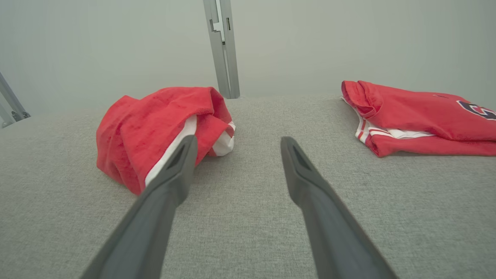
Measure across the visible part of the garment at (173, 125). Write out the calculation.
Actual size ≈ 17.8 cm
Edges: (97, 161), (224, 102)
Size in the image = √((224 - 97)² + (161 - 102)²) = 140 px
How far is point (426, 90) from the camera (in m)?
0.677
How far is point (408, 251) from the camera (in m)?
0.165
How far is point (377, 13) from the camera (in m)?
0.587
